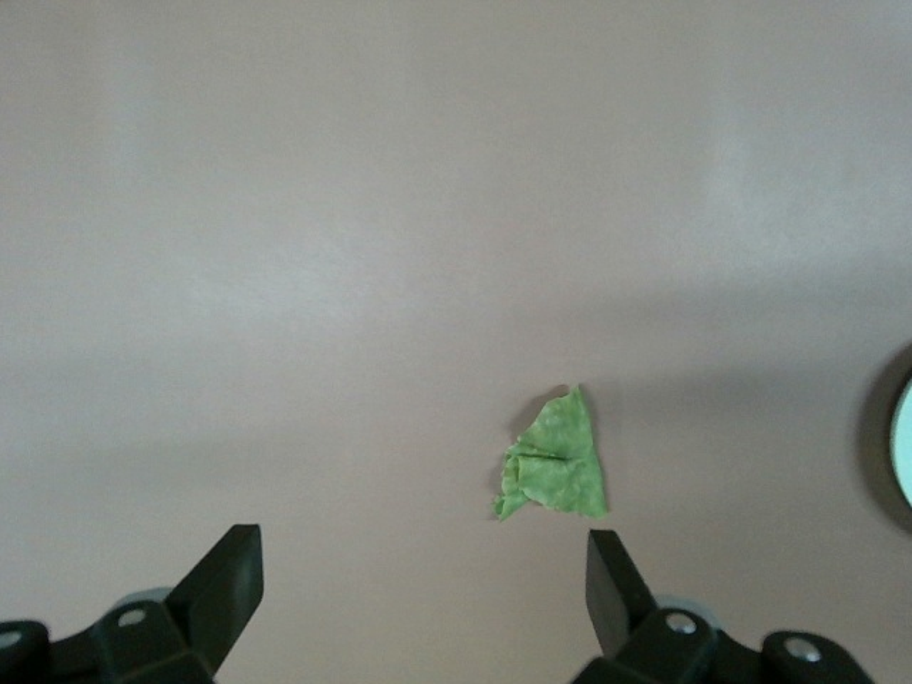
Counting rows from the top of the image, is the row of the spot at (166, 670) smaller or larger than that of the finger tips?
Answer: larger
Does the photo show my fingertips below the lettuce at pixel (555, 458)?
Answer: yes
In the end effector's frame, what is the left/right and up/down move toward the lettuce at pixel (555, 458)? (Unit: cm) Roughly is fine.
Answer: 9 to the right / 5 down
